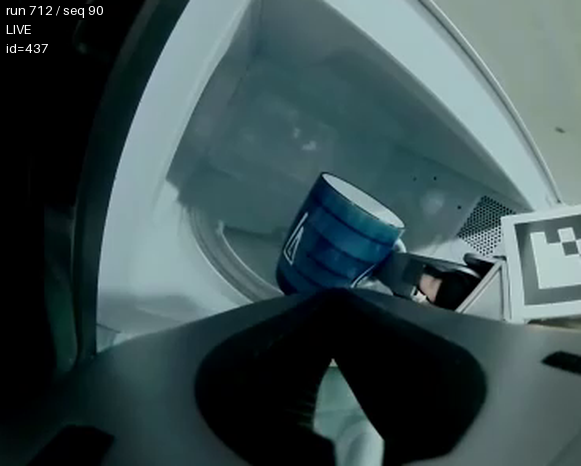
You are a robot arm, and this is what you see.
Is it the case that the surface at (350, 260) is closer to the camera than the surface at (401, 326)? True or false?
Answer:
false
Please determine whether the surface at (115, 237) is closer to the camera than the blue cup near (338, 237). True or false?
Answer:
true
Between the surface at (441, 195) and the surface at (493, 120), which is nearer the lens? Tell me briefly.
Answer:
The surface at (493, 120), by the look of it.
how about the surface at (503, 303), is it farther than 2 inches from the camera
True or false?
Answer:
true
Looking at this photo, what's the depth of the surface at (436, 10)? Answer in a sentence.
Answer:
I'd say 2.4 inches.
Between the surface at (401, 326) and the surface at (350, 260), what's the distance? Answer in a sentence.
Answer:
My estimate is 3.2 inches.
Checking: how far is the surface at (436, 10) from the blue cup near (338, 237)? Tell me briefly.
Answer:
Roughly 5.2 inches.
